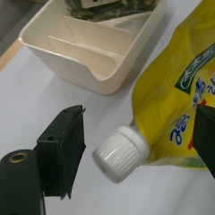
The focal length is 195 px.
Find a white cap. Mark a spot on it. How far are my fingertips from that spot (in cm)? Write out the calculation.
Where the fingertips would meet: at (136, 118), depth ~ 11.2 cm
White cap: at (121, 152), depth ~ 8.7 cm
Ahead = object depth - fingertip depth = 8.7 - 11.2 = -2.5 cm
Right of the fingertips ~ -0.9 cm
Down from the fingertips ~ 1.4 cm
Distance = sqrt(ahead**2 + right**2 + down**2) = sqrt((-2.5)**2 + (-0.9)**2 + 1.4**2) = 3.0 cm
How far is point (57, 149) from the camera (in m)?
0.065
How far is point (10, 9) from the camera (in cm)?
160.5
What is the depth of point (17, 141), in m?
0.298
